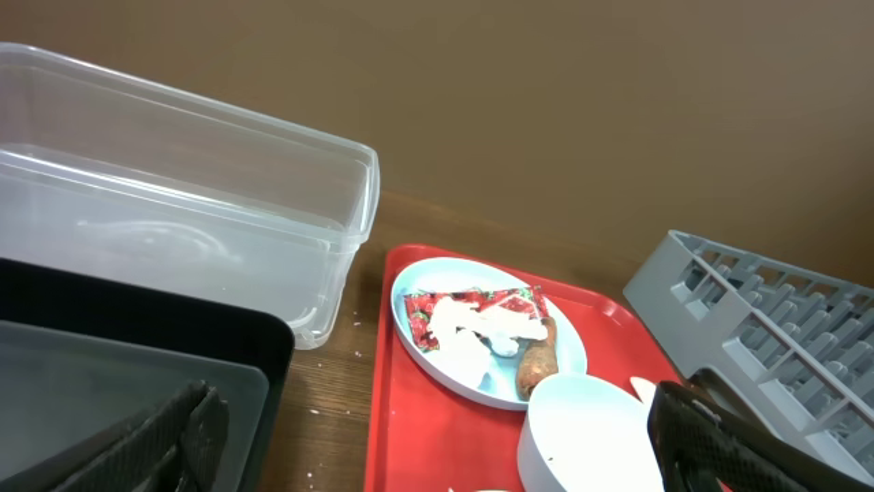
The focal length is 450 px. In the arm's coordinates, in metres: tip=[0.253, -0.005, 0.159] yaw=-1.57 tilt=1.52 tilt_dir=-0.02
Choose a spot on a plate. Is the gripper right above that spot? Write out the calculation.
Plate: at (508, 391)
Going straight down, the gripper lands: below the image
Offset right in the image ~ 0.118 m
Offset up in the image ~ 0.183 m
Image right, in the arm's axes = (cos(yaw), sin(yaw)) = (cos(-1.57), sin(-1.57)) = (0.001, -1.000)
Image up, in the arm's axes = (-sin(yaw), cos(yaw)) = (1.000, 0.001)
Move = offset right * image right + offset up * image up = 0.118 * (0.001, -1.000) + 0.183 * (1.000, 0.001) = (0.183, -0.118) m
Goal = tip + move = (0.253, -0.005) + (0.183, -0.118) = (0.436, -0.123) m
Length of the move = sqrt(0.183**2 + (-0.118)**2) = 0.218 m
Lined up (within 0.02 m)? 0.218 >= 0.02, so no
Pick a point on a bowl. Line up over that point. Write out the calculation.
Bowl: at (587, 438)
Going straight down, the gripper lands: below the image
Offset right in the image ~ 0.171 m
Offset up in the image ~ 0.146 m
Image right, in the arm's axes = (cos(yaw), sin(yaw)) = (cos(-1.57), sin(-1.57)) = (0.001, -1.000)
Image up, in the arm's axes = (-sin(yaw), cos(yaw)) = (1.000, 0.001)
Move = offset right * image right + offset up * image up = 0.171 * (0.001, -1.000) + 0.146 * (1.000, 0.001) = (0.146, -0.171) m
Goal = tip + move = (0.253, -0.005) + (0.146, -0.171) = (0.399, -0.176) m
Length of the move = sqrt(0.146**2 + (-0.171)**2) = 0.225 m
Lined up to begin with (within 0.02 m)? 0.225 >= 0.02, so no
